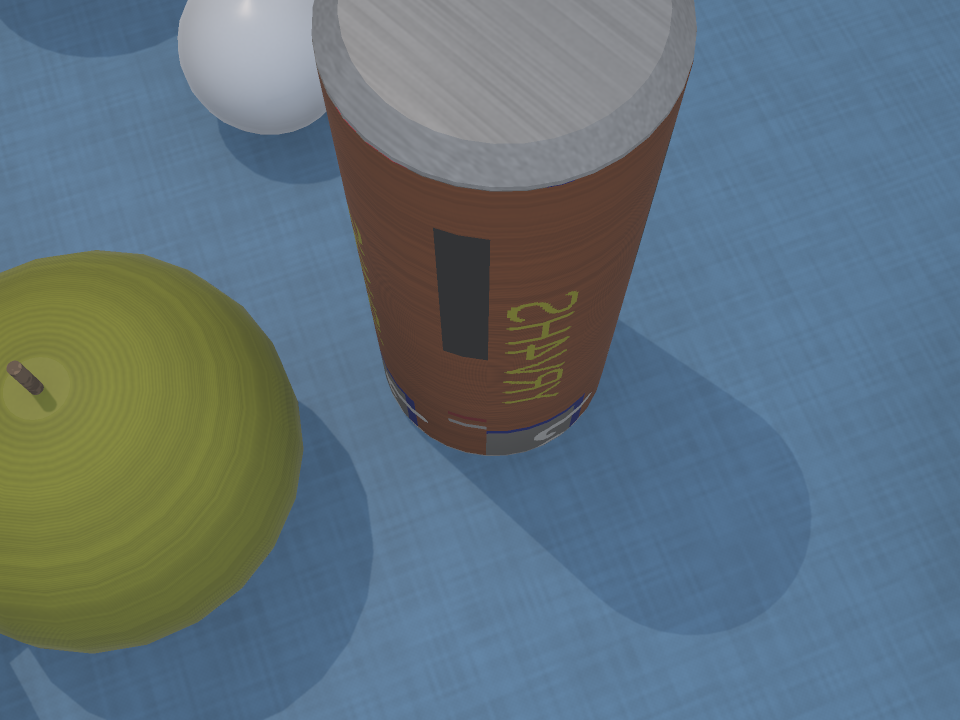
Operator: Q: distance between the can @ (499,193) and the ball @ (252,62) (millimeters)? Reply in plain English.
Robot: It's about 137 mm.
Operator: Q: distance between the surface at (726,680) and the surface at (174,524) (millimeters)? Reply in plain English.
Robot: It's about 126 mm.
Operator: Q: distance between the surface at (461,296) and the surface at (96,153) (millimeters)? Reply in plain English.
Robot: It's about 159 mm.
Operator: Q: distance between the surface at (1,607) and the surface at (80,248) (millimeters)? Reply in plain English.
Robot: It's about 114 mm.
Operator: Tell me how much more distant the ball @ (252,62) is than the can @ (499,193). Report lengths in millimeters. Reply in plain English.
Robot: Roughly 116 mm.
